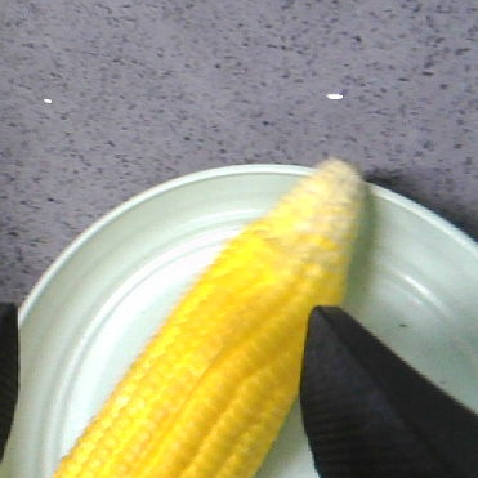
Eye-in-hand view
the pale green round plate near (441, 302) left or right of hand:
right
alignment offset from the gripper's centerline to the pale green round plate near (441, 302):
3.3 inches to the right, then 1.1 inches down
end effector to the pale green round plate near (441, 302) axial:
2.6 inches
